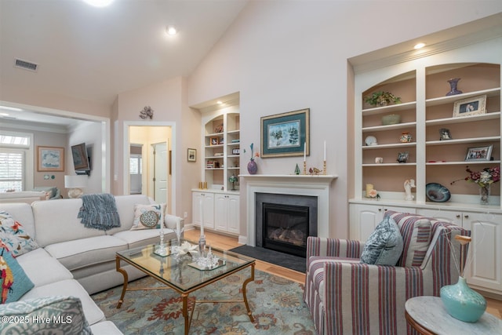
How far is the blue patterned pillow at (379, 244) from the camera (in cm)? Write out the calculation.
Edges: (387, 215), (387, 266)
Physical size ≈ 33.2 cm
Apparent size = 266 - 215 = 51 px
Focal length ≈ 240 px
Distance from the camera = focal length * physical size / apparent size = 240 * 33.2 / 51 = 156.2 cm
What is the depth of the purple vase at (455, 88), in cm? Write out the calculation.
Edges: (453, 78), (453, 95)
Physical size ≈ 19.5 cm
Apparent size = 95 - 78 = 17 px
Distance from the camera = focal length * physical size / apparent size = 240 * 19.5 / 17 = 275.3 cm
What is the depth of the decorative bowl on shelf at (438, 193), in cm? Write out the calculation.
Edges: (425, 192), (450, 192)
Physical size ≈ 29.4 cm
Apparent size = 450 - 425 = 25 px
Distance from the camera = focal length * physical size / apparent size = 240 * 29.4 / 25 = 282.2 cm
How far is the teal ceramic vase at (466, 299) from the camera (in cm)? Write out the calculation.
Edges: (443, 286), (478, 320)
Physical size ≈ 23.5 cm
Apparent size = sqrt((478 - 443)^2 + (320 - 286)^2) = 49 px
Distance from the camera = focal length * physical size / apparent size = 240 * 23.5 / 49 = 115.1 cm
